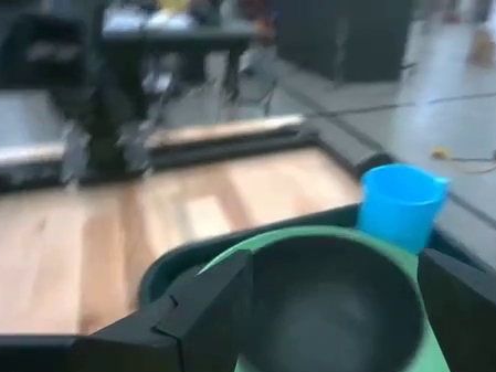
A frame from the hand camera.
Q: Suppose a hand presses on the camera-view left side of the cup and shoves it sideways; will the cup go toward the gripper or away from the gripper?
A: Away from the gripper
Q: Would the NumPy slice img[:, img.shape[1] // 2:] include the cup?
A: Yes
